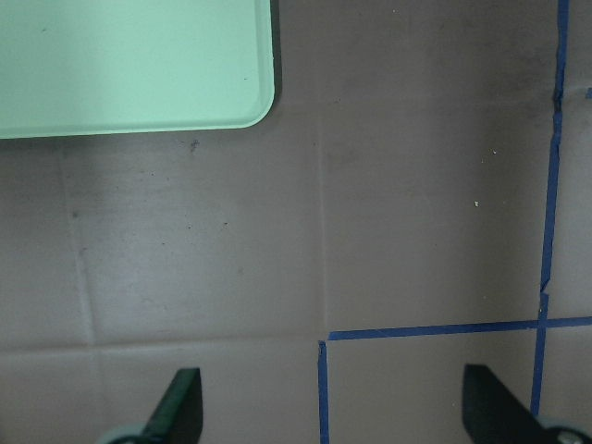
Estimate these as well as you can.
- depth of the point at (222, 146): 0.412 meters
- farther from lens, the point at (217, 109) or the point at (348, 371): The point at (348, 371)
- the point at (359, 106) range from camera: 0.408 meters
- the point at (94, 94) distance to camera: 0.397 meters
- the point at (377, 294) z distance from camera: 0.449 meters
